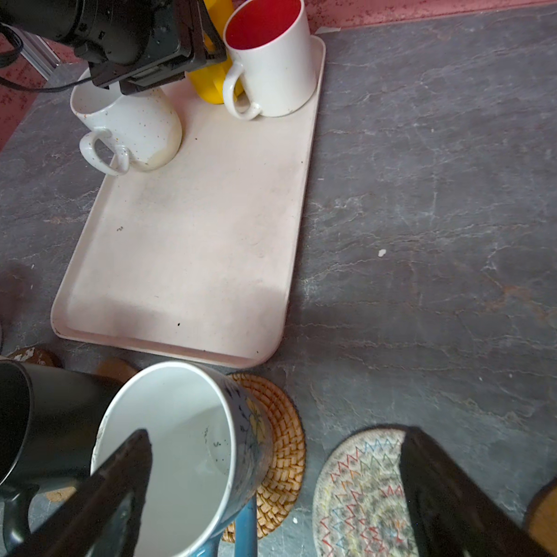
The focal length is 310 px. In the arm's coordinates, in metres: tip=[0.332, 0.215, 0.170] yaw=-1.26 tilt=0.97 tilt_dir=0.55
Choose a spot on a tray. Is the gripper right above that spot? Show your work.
Tray: pixel (187, 242)
Spot straight below the gripper: (340, 441)
Error right in the picture ≈ -0.141 m
Error up in the picture ≈ 0.181 m
Picture right, in the arm's axes = (cos(yaw), sin(yaw)) = (cos(-1.26), sin(-1.26)) = (0.306, -0.952)
Picture up, in the arm's axes = (-sin(yaw), cos(yaw)) = (0.952, 0.306)
Move = error right × picture right + error up × picture up = -0.141 × (0.306, -0.952) + 0.181 × (0.952, 0.306) = (0.129, 0.190) m
Goal = tip + move = (0.332, 0.215) + (0.129, 0.190) = (0.461, 0.405) m
Distance to move = √(0.129² + 0.190²) = 0.230 m
Lined up (within 0.02 m)? 0.230 ≥ 0.02, so no
